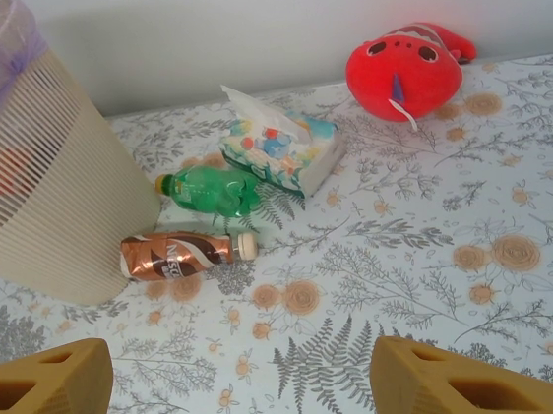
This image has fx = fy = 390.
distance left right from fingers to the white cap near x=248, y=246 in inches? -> 0.4 to the right
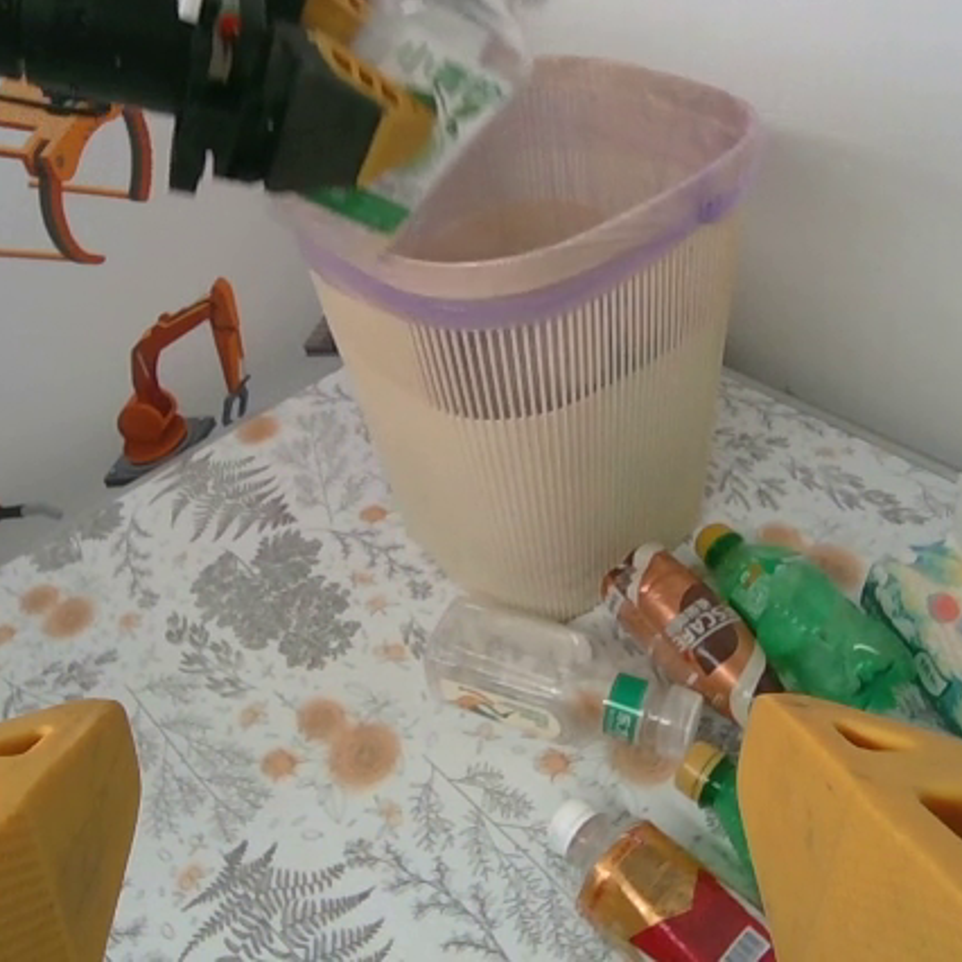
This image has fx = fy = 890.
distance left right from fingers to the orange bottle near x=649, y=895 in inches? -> 4.0 to the right
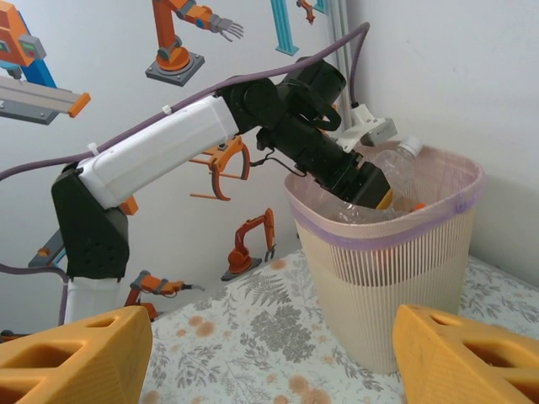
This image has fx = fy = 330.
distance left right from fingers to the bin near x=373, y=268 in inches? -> 5.0 to the right
